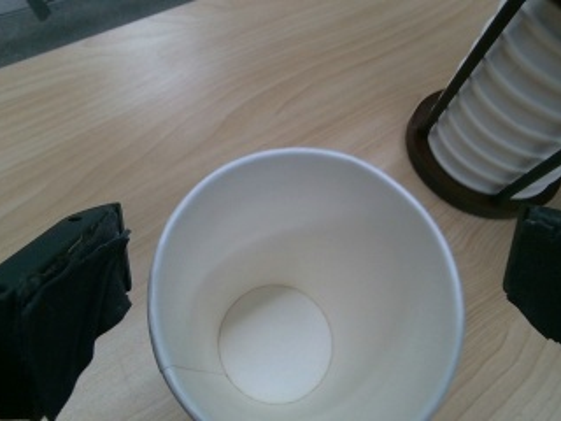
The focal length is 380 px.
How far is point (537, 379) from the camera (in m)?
0.202
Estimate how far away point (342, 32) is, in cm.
32.6
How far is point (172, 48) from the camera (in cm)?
29.8
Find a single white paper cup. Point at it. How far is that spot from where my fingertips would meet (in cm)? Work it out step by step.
Where the fingertips would meet: at (311, 217), depth ~ 11.2 cm
Single white paper cup: at (304, 290), depth ~ 20.6 cm
Ahead = object depth - fingertip depth = 20.6 - 11.2 = 9.4 cm
Right of the fingertips ~ 0.5 cm
Down from the fingertips ~ 4.1 cm
Straight-line distance = sqrt(ahead**2 + right**2 + down**2) = sqrt(9.4**2 + 0.5**2 + 4.1**2) = 10.3 cm
